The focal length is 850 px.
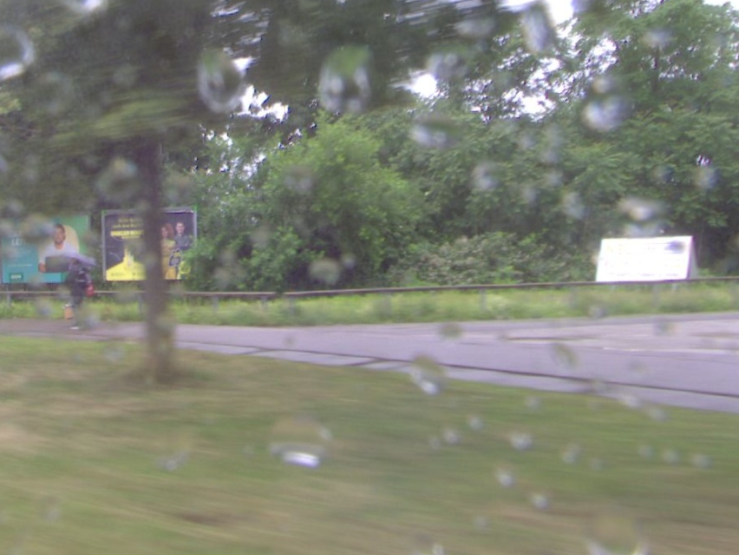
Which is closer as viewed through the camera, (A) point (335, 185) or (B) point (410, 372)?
(B) point (410, 372)

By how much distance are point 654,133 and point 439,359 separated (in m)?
31.5

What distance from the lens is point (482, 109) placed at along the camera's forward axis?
3999cm

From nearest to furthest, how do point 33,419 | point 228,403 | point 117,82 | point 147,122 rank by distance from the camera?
point 147,122 < point 117,82 < point 33,419 < point 228,403

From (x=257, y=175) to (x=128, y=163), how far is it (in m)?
20.1

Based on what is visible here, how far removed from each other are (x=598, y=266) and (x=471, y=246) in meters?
5.03

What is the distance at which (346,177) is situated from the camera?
29.5 m

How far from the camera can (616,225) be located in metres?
35.2

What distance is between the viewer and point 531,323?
20.0 meters

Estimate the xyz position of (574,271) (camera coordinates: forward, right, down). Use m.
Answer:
(33.04, 7.53, -0.22)

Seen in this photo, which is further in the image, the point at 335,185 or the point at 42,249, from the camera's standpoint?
the point at 42,249

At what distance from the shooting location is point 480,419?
872 centimetres

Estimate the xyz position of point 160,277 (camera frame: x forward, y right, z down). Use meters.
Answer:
(10.81, -2.71, 0.00)

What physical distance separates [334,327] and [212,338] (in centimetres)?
351

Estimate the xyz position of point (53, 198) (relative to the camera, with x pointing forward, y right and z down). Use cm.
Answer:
(1187, -458, -110)

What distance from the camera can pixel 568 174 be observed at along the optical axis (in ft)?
121

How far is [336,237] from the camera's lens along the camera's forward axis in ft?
103

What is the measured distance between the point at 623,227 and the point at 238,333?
21.5 metres

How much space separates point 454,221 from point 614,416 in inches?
1020

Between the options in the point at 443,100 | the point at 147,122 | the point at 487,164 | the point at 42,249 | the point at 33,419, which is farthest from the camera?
the point at 443,100

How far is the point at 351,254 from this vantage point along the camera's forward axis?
3067 cm

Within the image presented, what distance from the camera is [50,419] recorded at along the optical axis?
833 cm

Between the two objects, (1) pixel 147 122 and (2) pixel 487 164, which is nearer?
(1) pixel 147 122
